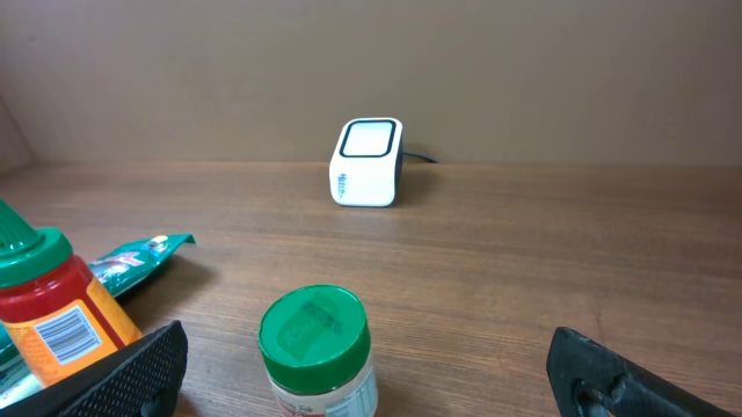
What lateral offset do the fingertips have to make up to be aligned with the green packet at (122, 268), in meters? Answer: 0.244 m left or so.
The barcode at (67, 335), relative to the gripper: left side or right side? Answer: Going by the photo, left.
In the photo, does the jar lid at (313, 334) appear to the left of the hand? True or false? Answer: True.
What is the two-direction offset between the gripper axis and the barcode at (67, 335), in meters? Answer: The sideways and vertical offset from the gripper's axis to the barcode at (67, 335) is 0.202 m left and 0.111 m down.
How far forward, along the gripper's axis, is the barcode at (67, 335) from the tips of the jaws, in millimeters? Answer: 119 mm ahead.
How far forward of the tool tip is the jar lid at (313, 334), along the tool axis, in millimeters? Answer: 94 mm in the pointing direction.
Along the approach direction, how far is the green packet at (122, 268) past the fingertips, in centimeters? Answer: About 23.7 cm along the axis.
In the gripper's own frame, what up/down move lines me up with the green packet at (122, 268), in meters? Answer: You'd move 0.137 m down.
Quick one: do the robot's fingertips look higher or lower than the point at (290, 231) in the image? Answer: In the image, the robot's fingertips appear lower than the point at (290, 231).
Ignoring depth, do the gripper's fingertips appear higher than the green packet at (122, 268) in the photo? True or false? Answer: False.
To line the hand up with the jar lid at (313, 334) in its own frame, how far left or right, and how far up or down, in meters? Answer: The gripper should go 0.031 m left and 0.085 m down.
